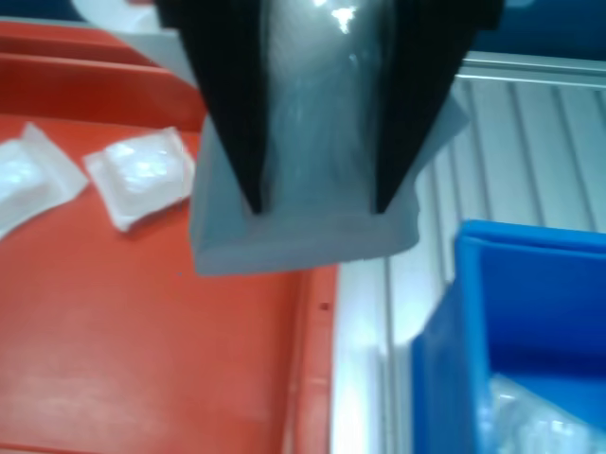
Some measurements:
* **the blue box near <530, 331> depth (from camera):** 36 centimetres
* **point <188, 99> depth (from camera):** 44 centimetres
* **point <31, 283> depth (from camera):** 38 centimetres
* **point <513, 34> depth (from camera):** 54 centimetres
* **point <428, 267> depth (from camera):** 42 centimetres
* **point <574, 53> depth (from camera):** 55 centimetres
* **estimated depth of point <280, 402>:** 36 centimetres
* **Euclidean distance point <280, 402> to the blue box near <530, 331>:** 16 centimetres
